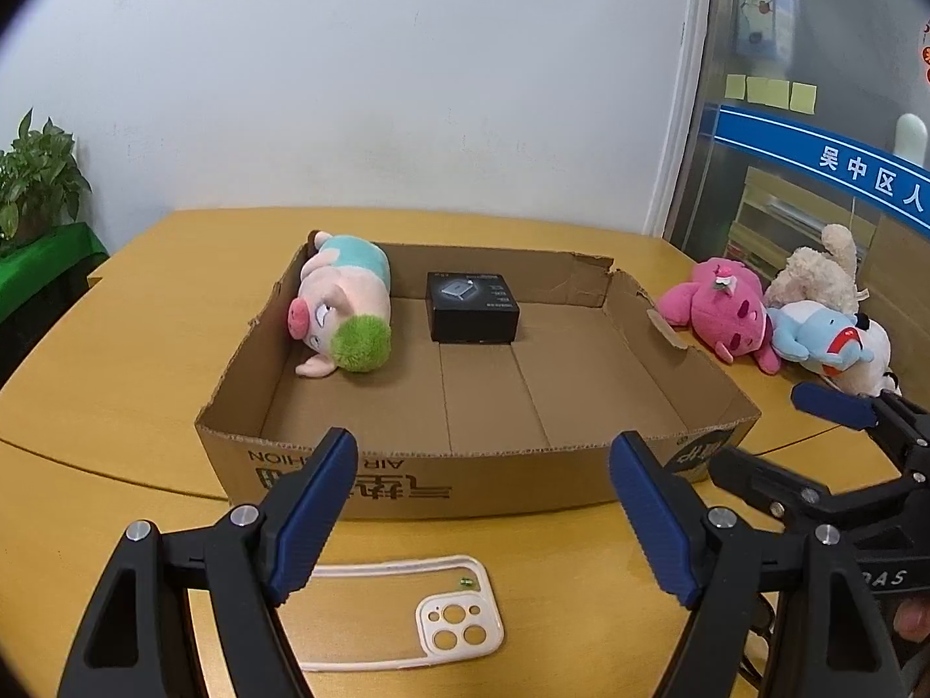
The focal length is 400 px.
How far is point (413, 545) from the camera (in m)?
0.252
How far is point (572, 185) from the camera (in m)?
0.987
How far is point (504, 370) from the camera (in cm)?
43.5
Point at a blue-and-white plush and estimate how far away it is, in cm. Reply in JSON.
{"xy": [828, 344], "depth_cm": 42.9}
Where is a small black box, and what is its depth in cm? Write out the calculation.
Location: (474, 307)
Edges: (428, 307), (520, 310)
Span in the image = sqrt((520 - 428)**2 + (310 - 307)**2) = 92 px
Real span ~ 10.4 cm
Distance from the camera = focal length * real span / span in the image = 400 * 10.4 / 92 = 45.2 cm
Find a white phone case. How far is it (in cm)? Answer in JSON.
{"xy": [408, 614], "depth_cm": 20.4}
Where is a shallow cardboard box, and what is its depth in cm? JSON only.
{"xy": [415, 475], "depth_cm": 23.2}
